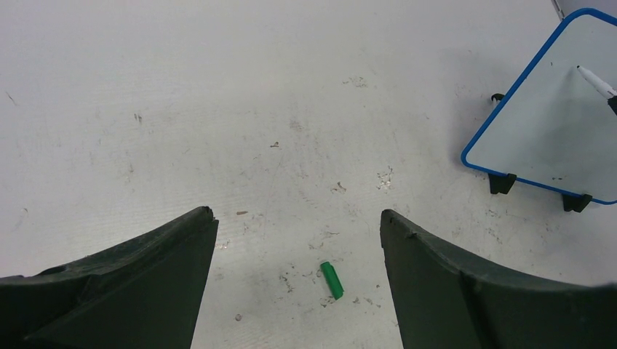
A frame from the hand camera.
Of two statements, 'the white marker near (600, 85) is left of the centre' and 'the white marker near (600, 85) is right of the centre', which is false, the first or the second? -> the first
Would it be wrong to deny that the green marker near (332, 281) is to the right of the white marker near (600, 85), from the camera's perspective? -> no
